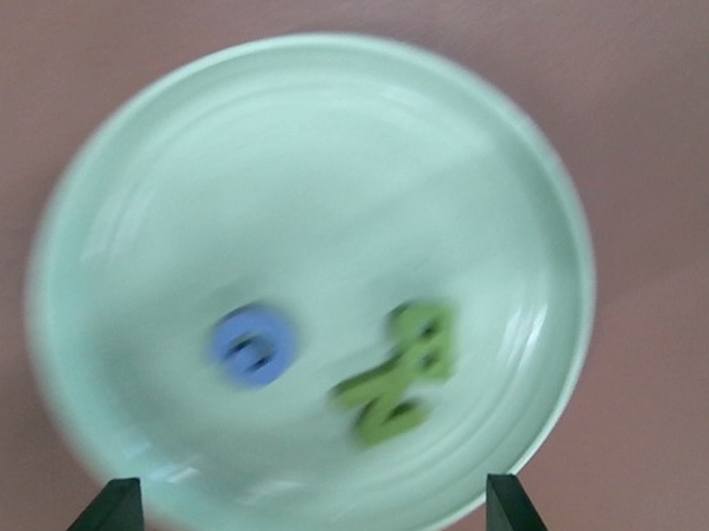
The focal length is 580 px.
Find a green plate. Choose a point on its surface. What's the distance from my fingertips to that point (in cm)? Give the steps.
Where the fingertips would meet: pixel (314, 485), depth ≈ 16.4 cm
Green plate: pixel (303, 166), depth ≈ 21.5 cm
Forward = object depth − fingertip depth = 21.5 − 16.4 = 5.1 cm
Right of the fingertips ≈ -0.7 cm
Down from the fingertips ≈ -9.9 cm
Total distance = √(forward² + right² + down²) = √(5.1² + (-0.7)² + (-9.9)²) = 11.2 cm
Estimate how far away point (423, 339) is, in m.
0.235
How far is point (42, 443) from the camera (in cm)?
23.9
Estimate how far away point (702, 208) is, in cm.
23.7
